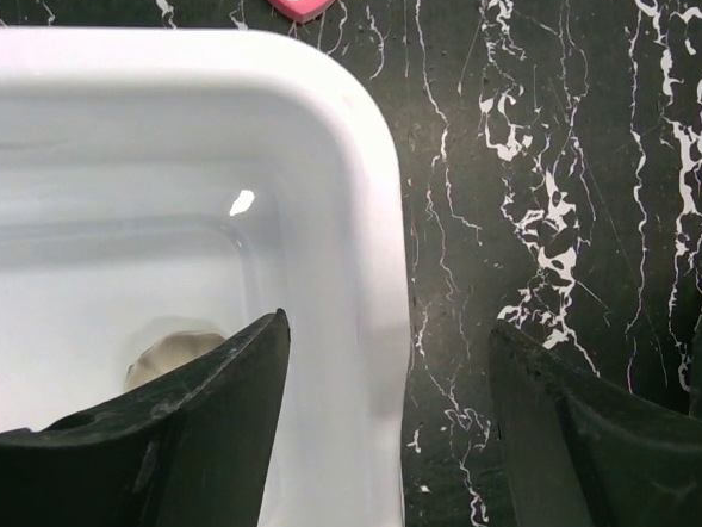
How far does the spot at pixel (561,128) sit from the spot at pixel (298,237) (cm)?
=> 17.8 centimeters
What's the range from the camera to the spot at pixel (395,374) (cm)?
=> 16.8 centimeters
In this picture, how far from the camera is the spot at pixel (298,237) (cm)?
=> 27.9 centimeters
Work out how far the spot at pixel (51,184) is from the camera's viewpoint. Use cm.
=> 28.0 centimeters
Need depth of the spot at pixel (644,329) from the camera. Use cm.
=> 33.9 centimeters
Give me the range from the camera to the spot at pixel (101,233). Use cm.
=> 28.6 centimeters
